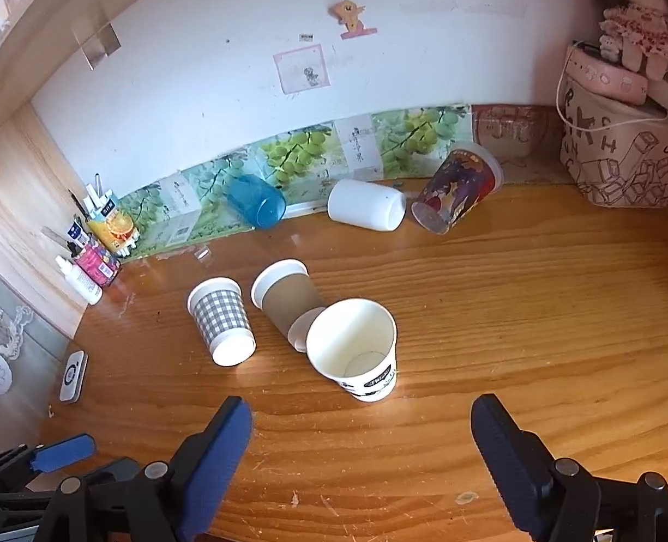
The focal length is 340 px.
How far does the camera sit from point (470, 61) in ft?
1.27

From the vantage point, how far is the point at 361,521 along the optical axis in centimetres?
22.8

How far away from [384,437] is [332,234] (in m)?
0.29

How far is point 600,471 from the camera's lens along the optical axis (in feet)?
0.60

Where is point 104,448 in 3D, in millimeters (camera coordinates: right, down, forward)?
(-332, 234, 344)

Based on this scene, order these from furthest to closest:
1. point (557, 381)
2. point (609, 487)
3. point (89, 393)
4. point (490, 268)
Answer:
point (89, 393)
point (490, 268)
point (557, 381)
point (609, 487)

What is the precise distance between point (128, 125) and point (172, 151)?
108mm

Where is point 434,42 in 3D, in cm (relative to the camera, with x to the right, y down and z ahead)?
(13.0, -32.7, 37.7)

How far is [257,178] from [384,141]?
21.4 cm

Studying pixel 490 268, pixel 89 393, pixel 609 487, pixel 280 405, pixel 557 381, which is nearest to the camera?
pixel 609 487

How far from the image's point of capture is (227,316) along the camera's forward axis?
0.35 m

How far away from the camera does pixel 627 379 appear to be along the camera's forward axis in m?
0.23

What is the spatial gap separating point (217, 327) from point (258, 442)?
12.9 cm

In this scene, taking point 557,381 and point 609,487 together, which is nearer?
point 609,487

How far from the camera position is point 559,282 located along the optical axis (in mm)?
321

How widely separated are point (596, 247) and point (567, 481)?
403mm

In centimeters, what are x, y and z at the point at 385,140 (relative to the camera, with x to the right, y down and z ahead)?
(7.9, -21.3, 51.3)

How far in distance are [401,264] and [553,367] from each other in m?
0.21

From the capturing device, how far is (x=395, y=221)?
43.0 cm

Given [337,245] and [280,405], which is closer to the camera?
[280,405]

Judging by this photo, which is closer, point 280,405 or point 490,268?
point 280,405

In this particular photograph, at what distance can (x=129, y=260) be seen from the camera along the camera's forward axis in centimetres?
62.6

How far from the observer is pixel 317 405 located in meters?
0.31
